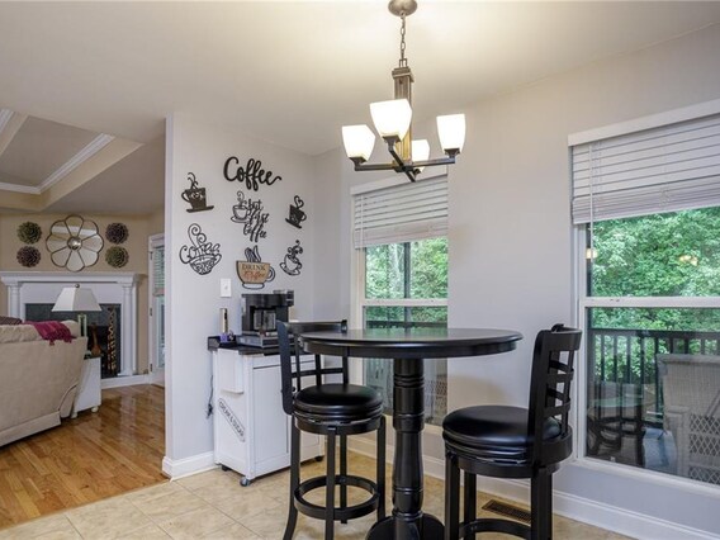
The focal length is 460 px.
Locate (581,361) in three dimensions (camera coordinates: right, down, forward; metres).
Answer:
(1.18, 0.49, 2.41)

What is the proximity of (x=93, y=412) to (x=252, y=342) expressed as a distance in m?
2.84

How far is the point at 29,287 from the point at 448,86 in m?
5.91

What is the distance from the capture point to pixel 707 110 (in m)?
2.01

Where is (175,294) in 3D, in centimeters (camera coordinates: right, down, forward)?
(-121, 16, 305)

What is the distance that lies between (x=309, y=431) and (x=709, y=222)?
2.06 meters

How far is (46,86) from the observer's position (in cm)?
271

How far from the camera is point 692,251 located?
83.3 inches

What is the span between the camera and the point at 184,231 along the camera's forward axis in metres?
3.10

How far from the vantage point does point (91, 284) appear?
623 centimetres

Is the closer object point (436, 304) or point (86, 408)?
point (436, 304)

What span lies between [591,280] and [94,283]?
20.0 ft

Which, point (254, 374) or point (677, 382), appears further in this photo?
point (254, 374)

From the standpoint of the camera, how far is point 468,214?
2.86m

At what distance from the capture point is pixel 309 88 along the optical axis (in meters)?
2.71

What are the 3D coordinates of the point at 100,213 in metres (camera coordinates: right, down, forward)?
(-3.48, -0.76, 6.28)

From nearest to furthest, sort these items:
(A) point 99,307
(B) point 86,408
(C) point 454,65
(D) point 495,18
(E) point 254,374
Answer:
(D) point 495,18, (C) point 454,65, (E) point 254,374, (B) point 86,408, (A) point 99,307

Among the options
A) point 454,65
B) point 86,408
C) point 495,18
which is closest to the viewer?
point 495,18

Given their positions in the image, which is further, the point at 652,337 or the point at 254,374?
the point at 254,374

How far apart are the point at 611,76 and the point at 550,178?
1.88ft

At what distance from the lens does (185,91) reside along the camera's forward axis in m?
2.77

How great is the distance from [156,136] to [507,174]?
2.60 metres

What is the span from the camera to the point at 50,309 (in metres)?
6.10
